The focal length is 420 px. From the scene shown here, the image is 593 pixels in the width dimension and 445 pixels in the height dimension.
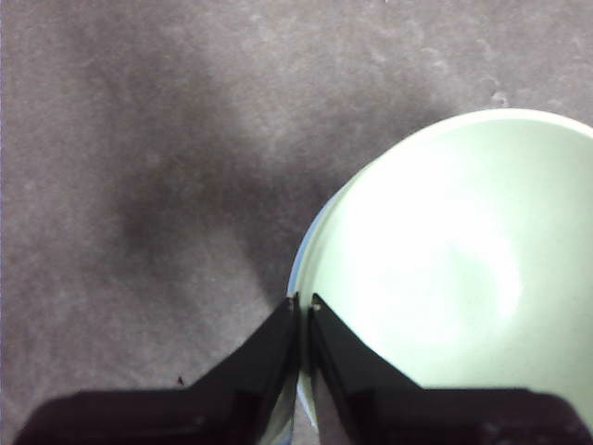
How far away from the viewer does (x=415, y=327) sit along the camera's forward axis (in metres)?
0.17

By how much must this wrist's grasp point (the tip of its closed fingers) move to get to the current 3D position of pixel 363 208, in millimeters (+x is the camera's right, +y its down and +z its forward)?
(21, -32, 15)

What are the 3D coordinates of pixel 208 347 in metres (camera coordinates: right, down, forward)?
(-0.045, 0.060, 0.203)

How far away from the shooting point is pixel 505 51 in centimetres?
26.2

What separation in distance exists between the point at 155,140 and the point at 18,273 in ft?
0.29

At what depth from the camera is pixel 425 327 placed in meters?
0.17

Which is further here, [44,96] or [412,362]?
[44,96]

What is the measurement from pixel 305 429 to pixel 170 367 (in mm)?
71

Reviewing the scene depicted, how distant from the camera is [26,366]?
188mm

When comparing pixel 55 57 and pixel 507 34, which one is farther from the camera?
pixel 507 34

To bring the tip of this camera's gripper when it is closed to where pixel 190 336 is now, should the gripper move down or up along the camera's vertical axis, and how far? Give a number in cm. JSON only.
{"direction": "down", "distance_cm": 2.8}

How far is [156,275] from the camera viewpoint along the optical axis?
204 mm

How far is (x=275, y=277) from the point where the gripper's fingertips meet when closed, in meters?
0.08

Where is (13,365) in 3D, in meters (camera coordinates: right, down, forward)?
(-0.129, 0.064, 0.188)

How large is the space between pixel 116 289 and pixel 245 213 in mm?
71

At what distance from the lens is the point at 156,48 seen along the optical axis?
0.738 feet

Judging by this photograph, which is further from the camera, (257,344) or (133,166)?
(133,166)

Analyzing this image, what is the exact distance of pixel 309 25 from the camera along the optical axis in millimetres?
243

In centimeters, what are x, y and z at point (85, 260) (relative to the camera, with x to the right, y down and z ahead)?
(-10.3, 1.8, 20.0)

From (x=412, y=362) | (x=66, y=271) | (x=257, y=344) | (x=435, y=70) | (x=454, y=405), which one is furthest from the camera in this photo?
(x=435, y=70)

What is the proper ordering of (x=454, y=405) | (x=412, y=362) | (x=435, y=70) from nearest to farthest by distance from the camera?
(x=454, y=405)
(x=412, y=362)
(x=435, y=70)

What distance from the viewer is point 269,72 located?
23.4 cm

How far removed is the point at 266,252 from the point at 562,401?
168mm

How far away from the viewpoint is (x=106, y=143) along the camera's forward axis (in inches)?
8.34

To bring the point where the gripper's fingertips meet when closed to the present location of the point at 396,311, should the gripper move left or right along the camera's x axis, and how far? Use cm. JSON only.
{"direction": "right", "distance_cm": 3.7}

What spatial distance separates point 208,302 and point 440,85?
7.12 inches

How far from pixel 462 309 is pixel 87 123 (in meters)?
0.20
